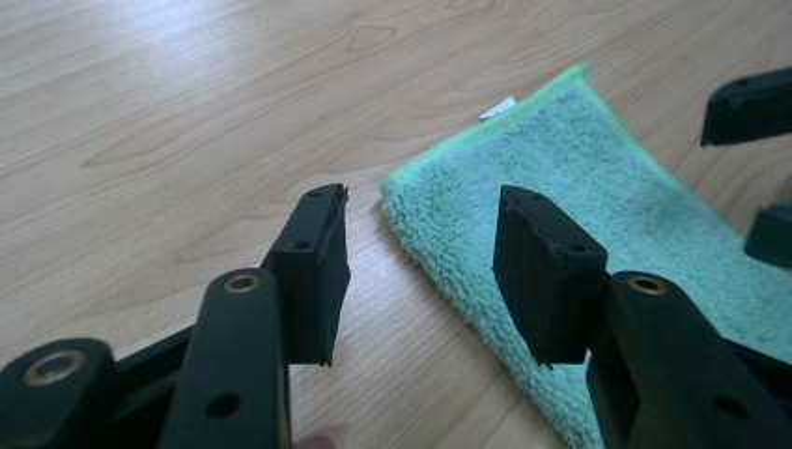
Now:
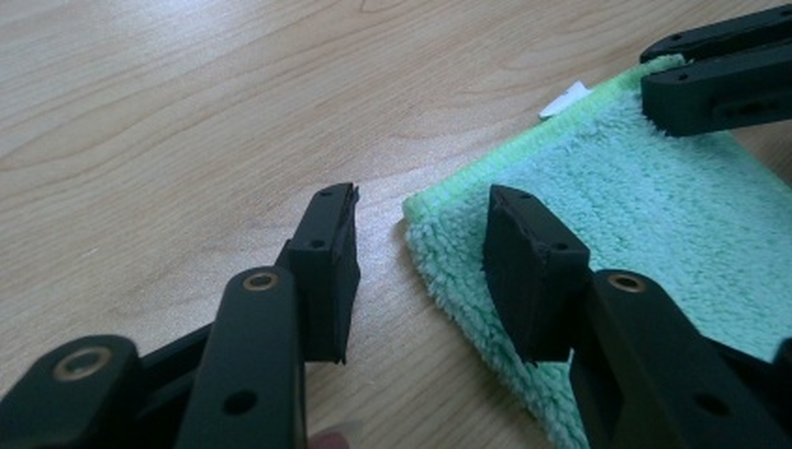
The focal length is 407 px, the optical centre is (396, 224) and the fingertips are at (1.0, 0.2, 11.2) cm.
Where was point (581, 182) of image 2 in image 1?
[509, 168]
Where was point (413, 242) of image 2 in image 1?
[387, 210]
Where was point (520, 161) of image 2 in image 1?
[461, 149]
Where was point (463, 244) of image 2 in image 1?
[421, 207]
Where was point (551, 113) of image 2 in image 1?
[488, 115]
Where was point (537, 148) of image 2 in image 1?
[474, 142]
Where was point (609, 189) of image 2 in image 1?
[529, 175]
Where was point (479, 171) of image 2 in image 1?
[431, 155]
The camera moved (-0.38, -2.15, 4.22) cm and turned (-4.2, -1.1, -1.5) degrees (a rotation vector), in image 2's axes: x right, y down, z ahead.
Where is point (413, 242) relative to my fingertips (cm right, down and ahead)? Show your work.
In image 1: (387, 210)
Lens distortion: small
With the camera's turn undone = (387, 210) rotated by (4.2, 1.1, 1.5) degrees = (396, 180)
Disparity in y = 180 - 242 = -62 px
Pixels from centre = 180 - 224 = -44 px
Depth = (focal length * move down - pixels from centre * move ahead) / disparity = (407 * (-2.15) - (-44) * 4.22) / (-62) = (-875.05 - (-185.68)) / (-62) = -689.37 / (-62) = 11.1 cm
Right of the camera = (x - centre x) * depth / focal length = (413 - 396) * 11.1 / 407 = 0.5 cm
Down from the camera = (y - centre y) * depth / focal length = (242 - 224) * 11.1 / 407 = 0.5 cm
From the fingertips = (right, down, depth) - fingertips = (0.5, 0.5, 11.1) - (1.0, 0.2, 11.2) = (-0.5, 0.3, -0.1) cm
Between the fingers? yes
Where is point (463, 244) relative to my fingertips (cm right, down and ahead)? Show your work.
In image 1: (421, 207)
Lens distortion: small
With the camera's turn undone = (421, 207) rotated by (4.2, 1.1, 1.5) degrees = (430, 178)
Disparity in y = 178 - 244 = -66 px
Pixels from centre = 178 - 224 = -46 px
Depth = (focal length * move down - pixels from centre * move ahead) / disparity = (407 * (-2.15) - (-46) * 4.22) / (-66) = (-875.05 - (-194.12)) / (-66) = -680.93 / (-66) = 10.3 cm
Right of the camera = (x - centre x) * depth / focal length = (463 - 396) * 10.3 / 407 = 1.7 cm
Down from the camera = (y - centre y) * depth / focal length = (244 - 224) * 10.3 / 407 = 0.5 cm
From the fingertips = (right, down, depth) - fingertips = (1.7, 0.5, 10.3) - (1.0, 0.2, 11.2) = (0.7, 0.3, -0.9) cm
Between the fingers? yes
